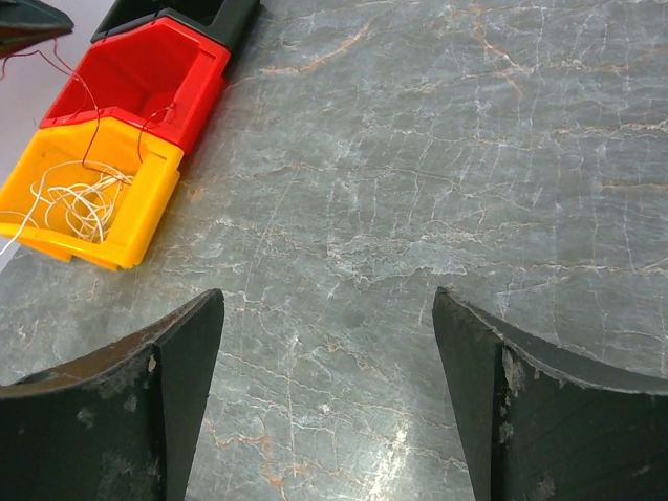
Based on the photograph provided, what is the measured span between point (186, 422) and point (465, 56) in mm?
306

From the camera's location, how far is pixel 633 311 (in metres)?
0.19

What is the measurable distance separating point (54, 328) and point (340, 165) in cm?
32.7

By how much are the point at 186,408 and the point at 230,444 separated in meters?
0.17

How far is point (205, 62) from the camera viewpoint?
0.40 m

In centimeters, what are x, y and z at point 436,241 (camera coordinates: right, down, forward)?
(6.3, -0.5, 25.2)

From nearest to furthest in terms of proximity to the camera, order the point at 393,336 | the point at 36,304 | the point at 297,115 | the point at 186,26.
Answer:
the point at 393,336, the point at 297,115, the point at 186,26, the point at 36,304

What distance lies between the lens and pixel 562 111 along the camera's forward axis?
0.25m

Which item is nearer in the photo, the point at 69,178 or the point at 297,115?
the point at 297,115

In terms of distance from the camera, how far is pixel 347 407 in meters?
0.23

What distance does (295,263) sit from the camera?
0.970 ft

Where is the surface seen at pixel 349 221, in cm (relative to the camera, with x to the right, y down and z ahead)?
(1.1, -2.0, 29.0)

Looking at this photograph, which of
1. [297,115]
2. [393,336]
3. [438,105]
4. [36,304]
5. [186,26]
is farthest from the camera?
[36,304]

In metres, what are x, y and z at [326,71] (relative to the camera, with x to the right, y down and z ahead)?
(-0.007, -0.162, 0.371)

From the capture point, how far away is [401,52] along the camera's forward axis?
33.8 cm

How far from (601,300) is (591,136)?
9.9 centimetres

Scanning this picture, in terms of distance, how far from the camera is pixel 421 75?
31.7 centimetres

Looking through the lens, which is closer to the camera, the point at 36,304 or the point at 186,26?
the point at 186,26

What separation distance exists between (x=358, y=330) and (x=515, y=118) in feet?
0.56

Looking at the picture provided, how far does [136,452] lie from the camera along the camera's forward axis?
0.08 meters

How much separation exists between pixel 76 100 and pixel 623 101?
50.8 centimetres

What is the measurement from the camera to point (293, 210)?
0.32 meters

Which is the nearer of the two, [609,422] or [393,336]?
[609,422]
